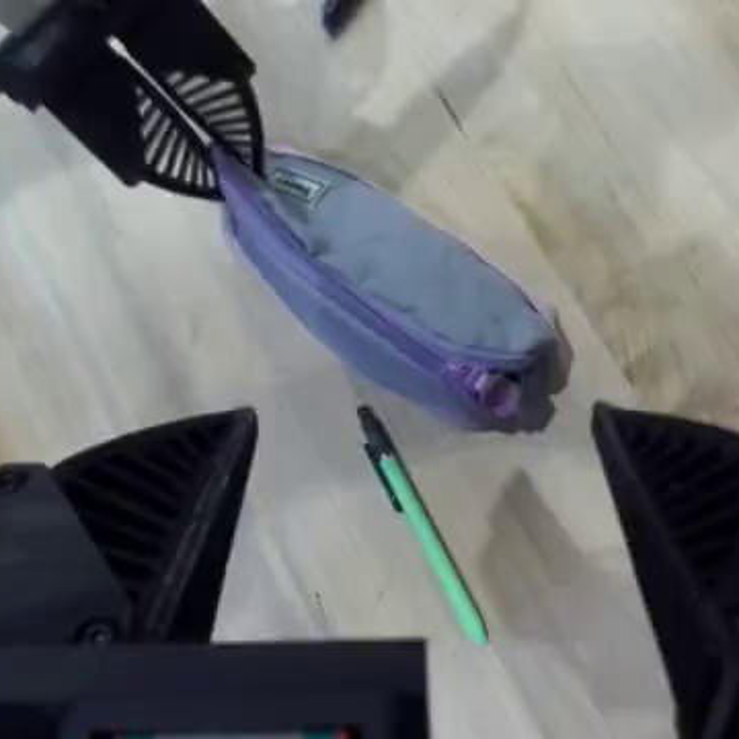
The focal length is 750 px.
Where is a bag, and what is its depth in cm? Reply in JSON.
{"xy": [421, 317], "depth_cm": 34.4}
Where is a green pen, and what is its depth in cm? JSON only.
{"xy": [380, 452], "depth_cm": 42.9}
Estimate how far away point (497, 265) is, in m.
0.427
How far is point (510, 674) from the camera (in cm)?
40.4
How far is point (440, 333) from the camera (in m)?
0.340
